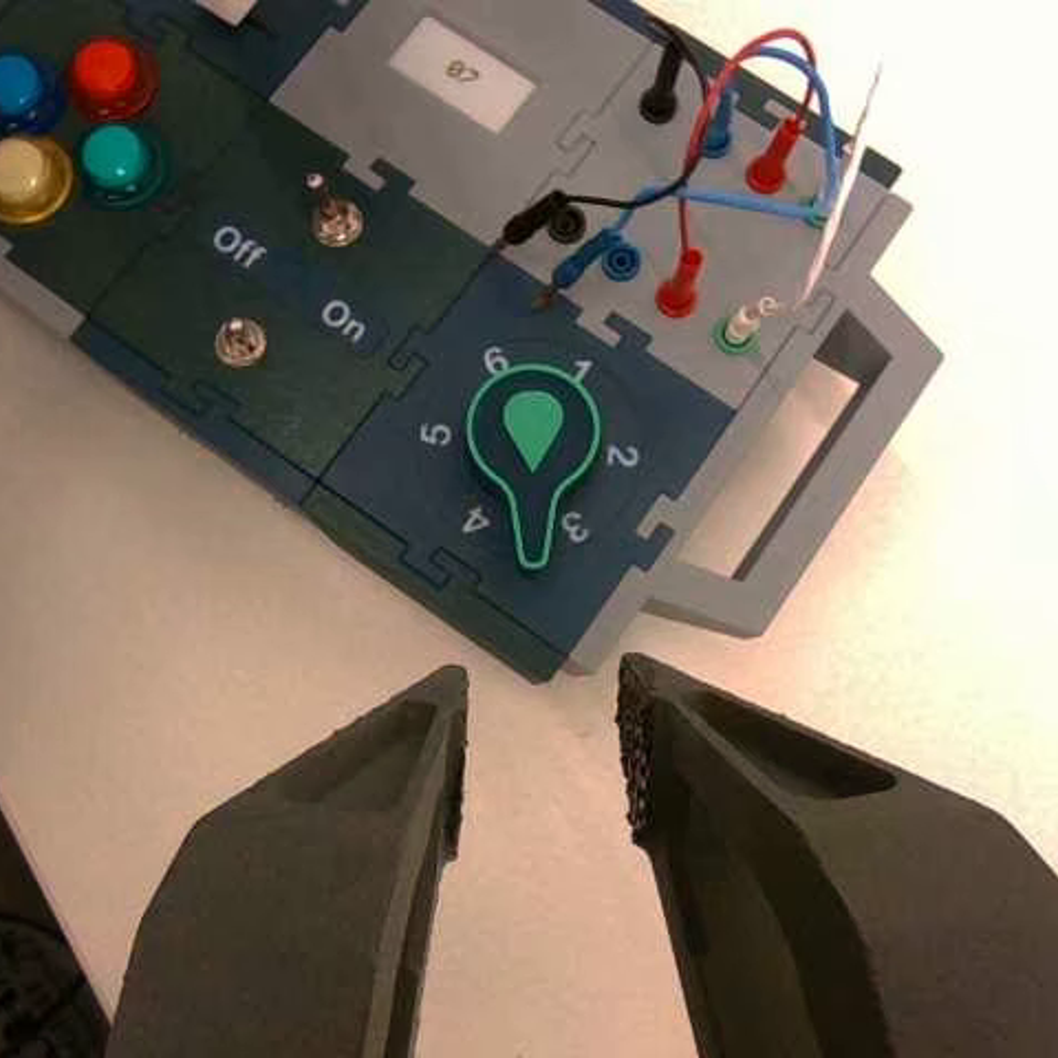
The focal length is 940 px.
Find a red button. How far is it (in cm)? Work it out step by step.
Pixel: (109, 76)
Opposite edges: (71, 79), (155, 79)
Span in the image = 155 − 71 = 84 px
Physical span ≈ 2.8 cm
Distance from the camera = focal length × physical span / span in the image = 940 × 2.8 / 84 = 31.3 cm
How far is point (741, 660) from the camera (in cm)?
38.5
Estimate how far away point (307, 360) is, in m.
0.316
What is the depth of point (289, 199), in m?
0.326
